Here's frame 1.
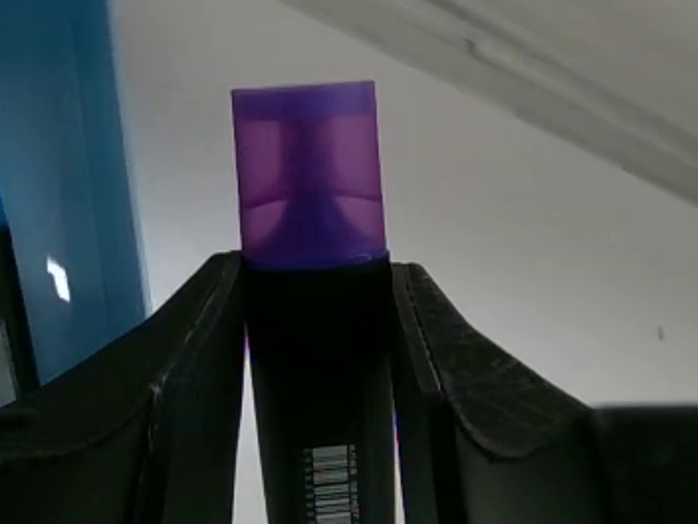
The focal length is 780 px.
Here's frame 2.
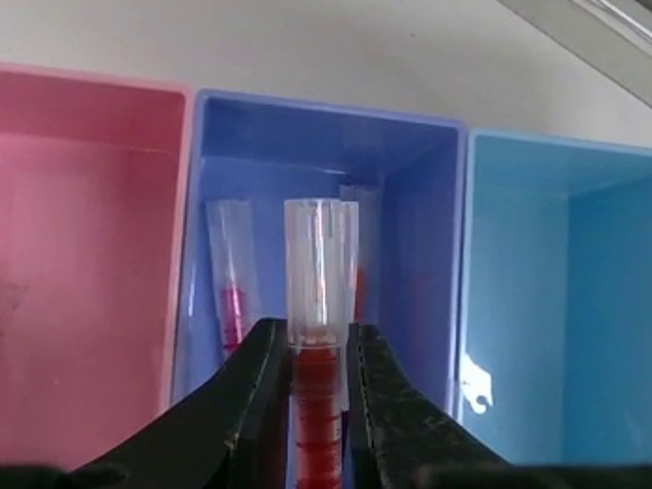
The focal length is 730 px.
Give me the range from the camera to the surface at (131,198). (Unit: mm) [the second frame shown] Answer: 248 mm
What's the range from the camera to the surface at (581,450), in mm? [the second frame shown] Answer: 256 mm
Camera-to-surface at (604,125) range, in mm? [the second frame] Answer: 294 mm
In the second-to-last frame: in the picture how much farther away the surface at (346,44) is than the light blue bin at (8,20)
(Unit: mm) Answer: 73 mm
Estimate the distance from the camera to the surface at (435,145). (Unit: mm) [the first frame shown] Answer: 385 mm
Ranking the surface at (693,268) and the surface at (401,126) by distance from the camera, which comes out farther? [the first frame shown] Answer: the surface at (693,268)
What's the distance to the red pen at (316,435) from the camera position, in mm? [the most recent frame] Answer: 143 mm
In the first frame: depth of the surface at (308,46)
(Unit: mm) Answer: 361 mm
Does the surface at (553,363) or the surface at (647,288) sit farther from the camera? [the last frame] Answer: the surface at (553,363)
